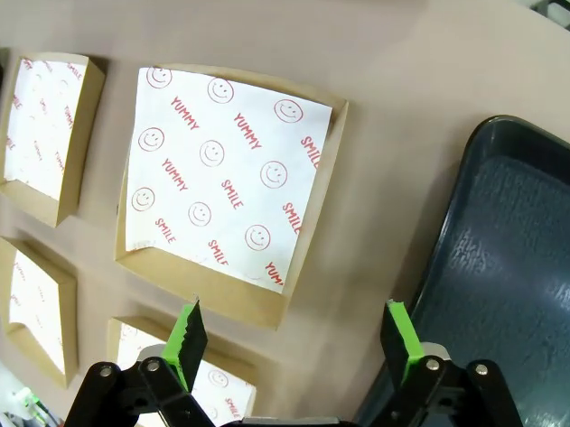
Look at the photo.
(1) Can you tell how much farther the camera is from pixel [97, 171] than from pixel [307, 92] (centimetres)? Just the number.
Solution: 5.4
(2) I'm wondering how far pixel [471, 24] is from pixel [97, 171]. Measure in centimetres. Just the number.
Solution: 31.1
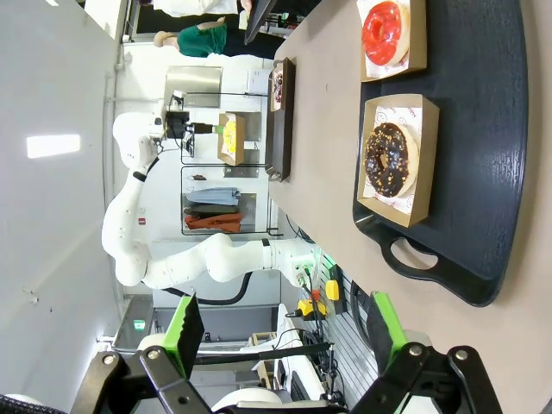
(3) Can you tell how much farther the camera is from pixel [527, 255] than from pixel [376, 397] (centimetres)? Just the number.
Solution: 12.9
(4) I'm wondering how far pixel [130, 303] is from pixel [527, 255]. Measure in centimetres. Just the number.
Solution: 539.3
